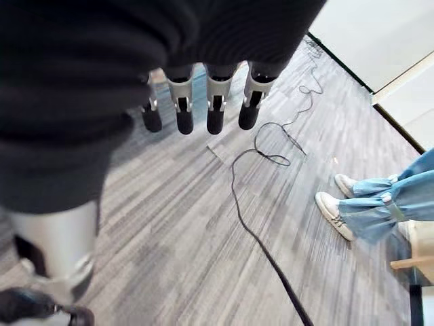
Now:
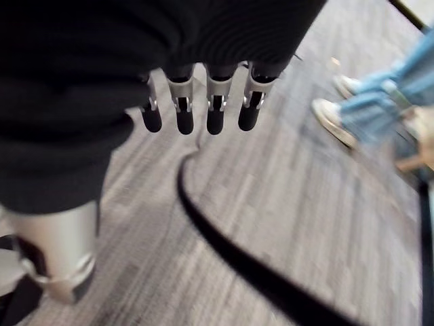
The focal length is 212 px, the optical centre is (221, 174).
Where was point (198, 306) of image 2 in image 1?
out of view
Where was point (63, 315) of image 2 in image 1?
out of view
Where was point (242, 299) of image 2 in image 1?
out of view
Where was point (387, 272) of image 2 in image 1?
out of view
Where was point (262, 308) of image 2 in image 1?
out of view
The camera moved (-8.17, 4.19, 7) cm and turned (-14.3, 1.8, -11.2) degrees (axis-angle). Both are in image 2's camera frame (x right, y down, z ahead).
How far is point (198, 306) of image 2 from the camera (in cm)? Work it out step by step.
In image 1: out of view, so can't triangulate
Estimated depth ≈ 53.0 cm
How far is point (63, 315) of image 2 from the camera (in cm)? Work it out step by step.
In image 1: out of view, so can't triangulate
Estimated depth ≈ 66.9 cm
